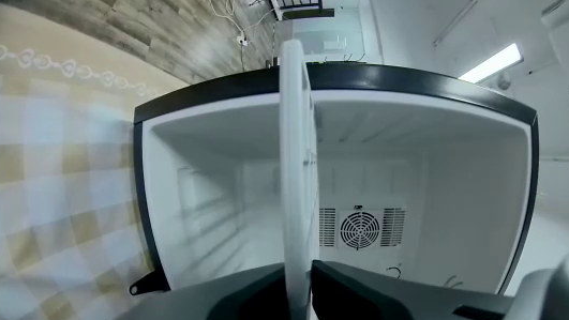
is the round fan grille at pixel <359, 229> over 30 millimetres wide
(yes/no)
Answer: yes
